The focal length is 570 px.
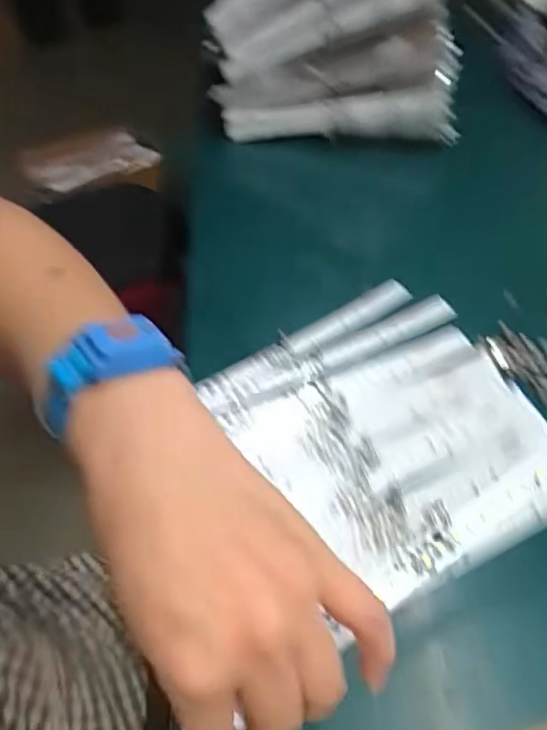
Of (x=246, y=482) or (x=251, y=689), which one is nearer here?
(x=251, y=689)

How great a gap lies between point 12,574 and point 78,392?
0.294m

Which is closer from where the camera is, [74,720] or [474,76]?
[74,720]

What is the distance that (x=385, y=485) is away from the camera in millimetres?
396

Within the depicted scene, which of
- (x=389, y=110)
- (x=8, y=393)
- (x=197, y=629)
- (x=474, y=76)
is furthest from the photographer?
(x=474, y=76)

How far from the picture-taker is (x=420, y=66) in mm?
786

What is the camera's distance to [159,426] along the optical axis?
0.755ft

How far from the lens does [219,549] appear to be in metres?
0.202

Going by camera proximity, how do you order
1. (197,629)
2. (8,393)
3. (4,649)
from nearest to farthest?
(197,629) → (4,649) → (8,393)

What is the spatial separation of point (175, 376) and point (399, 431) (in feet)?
0.757

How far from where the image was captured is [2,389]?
69.3 cm

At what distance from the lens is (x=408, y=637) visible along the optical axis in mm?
413

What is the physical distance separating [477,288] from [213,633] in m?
0.906

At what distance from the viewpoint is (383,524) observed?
376 millimetres

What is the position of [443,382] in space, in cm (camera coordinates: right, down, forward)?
(13.6, 1.4, 46.2)

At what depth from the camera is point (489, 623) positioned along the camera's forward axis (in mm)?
408

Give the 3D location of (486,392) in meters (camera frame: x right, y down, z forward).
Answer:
(0.165, 0.022, 0.449)

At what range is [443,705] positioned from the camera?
0.387 metres

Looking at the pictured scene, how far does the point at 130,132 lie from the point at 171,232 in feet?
2.813

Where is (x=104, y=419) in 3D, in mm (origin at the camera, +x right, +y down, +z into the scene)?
(-67, 22, 227)

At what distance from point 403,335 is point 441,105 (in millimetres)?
425

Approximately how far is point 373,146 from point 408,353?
0.461m

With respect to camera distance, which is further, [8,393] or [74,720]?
[8,393]
